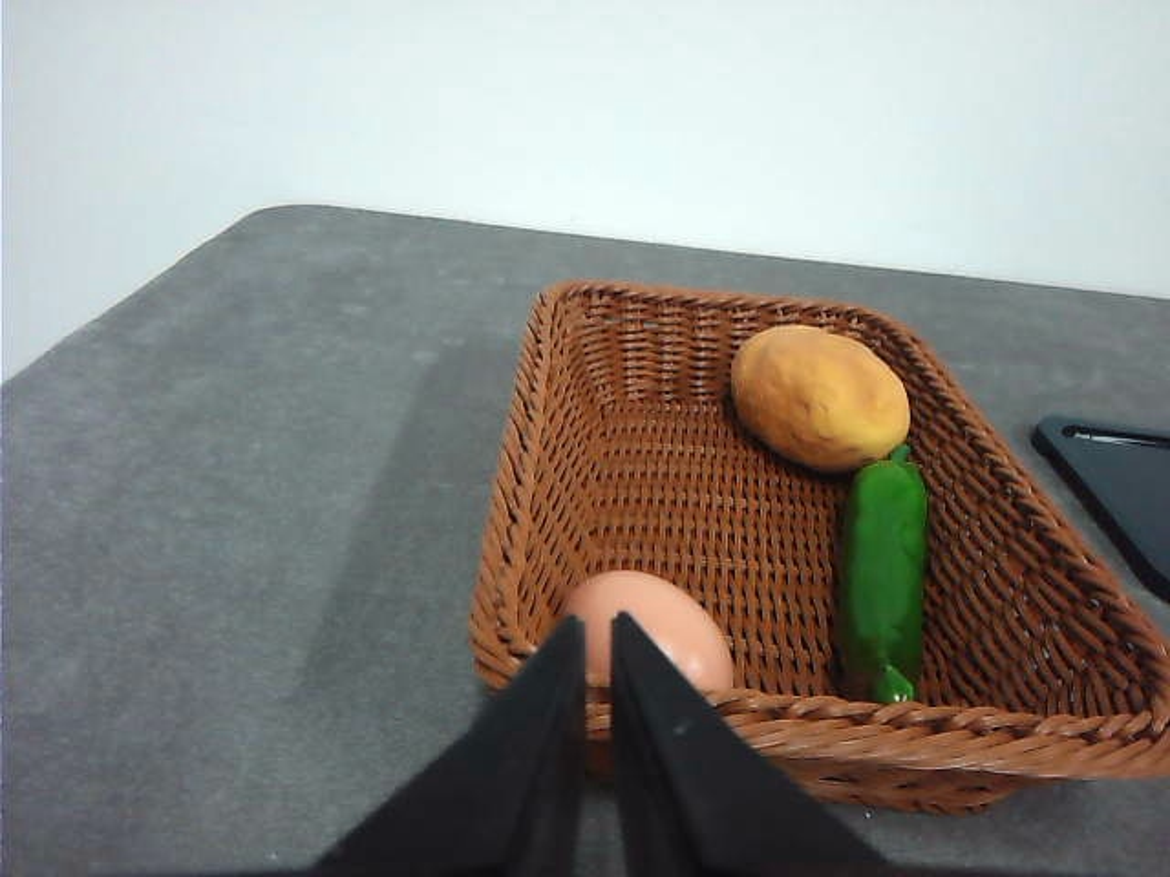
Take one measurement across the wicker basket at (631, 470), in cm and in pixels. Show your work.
Real span ≈ 19.6 cm
Edges: (493, 493), (1131, 602)
Span in the image = √((1131 - 493)² + (602 - 493)²) = 647 px
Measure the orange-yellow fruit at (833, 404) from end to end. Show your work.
Real span ≈ 8.7 cm
Edges: (736, 356), (902, 439)
Span in the image = √((902 - 736)² + (439 - 356)²) = 186 px
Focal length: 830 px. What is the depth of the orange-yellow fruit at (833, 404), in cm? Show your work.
Distance = focal length · real span / span in the image = 830 · 8.7 / 186 = 38.8 cm
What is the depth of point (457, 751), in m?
0.085
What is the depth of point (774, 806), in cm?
7.4
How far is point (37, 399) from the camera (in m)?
0.410
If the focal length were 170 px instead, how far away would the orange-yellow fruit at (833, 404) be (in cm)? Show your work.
Distance = focal length · real span / span in the image = 170 · 8.7 / 186 = 8.0 cm
